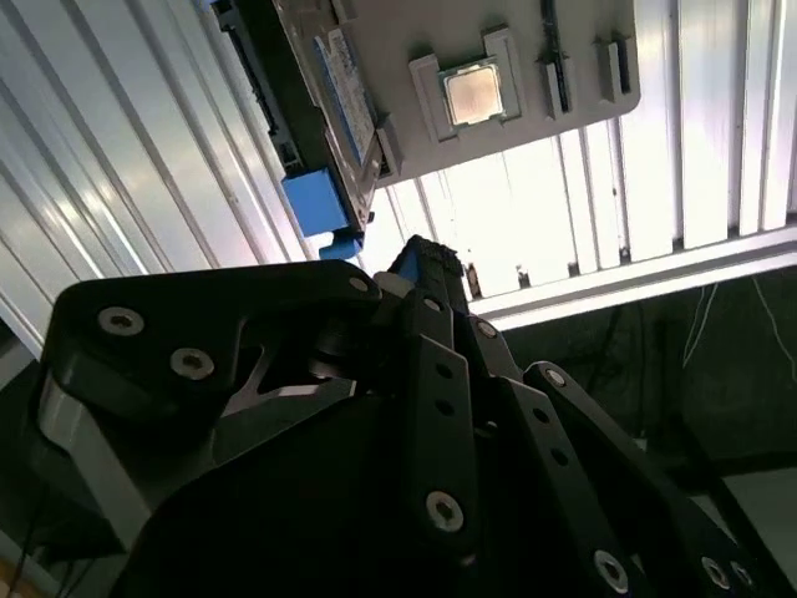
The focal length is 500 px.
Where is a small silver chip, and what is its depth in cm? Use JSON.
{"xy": [471, 86], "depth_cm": 30.7}
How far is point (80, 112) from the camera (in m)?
0.347
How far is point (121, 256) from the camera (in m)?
0.407
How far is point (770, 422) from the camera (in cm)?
159.0
